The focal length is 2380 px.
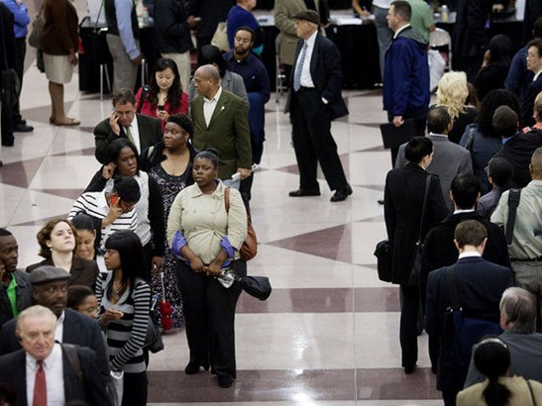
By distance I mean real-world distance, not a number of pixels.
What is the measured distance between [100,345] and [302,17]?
1027 cm

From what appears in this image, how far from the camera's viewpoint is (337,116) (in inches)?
831

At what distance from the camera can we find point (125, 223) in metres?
14.3

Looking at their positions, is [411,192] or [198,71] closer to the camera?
[411,192]

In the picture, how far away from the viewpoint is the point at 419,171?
46.3 ft

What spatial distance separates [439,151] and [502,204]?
1769mm

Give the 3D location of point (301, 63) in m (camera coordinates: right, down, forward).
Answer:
(0.27, -1.23, 21.03)

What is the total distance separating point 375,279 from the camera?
17.7m

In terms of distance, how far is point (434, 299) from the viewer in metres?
11.9

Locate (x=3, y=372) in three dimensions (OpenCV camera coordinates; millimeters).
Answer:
(-1133, 720, 10091)

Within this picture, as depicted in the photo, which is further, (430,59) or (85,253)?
(430,59)

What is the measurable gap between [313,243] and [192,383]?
5.28 metres

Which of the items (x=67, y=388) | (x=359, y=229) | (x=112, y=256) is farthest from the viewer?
(x=359, y=229)

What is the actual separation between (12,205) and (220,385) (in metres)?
7.72

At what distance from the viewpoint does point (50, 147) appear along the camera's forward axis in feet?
83.8

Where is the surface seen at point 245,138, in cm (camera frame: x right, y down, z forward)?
(-19, -48, 1752)

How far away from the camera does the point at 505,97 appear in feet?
53.2

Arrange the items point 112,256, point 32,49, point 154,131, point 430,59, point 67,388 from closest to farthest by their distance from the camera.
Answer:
point 67,388, point 112,256, point 154,131, point 430,59, point 32,49

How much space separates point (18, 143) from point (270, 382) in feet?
39.1

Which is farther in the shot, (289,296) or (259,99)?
(259,99)

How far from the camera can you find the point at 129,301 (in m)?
12.1

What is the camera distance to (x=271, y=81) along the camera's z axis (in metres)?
30.2

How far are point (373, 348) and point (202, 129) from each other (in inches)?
118
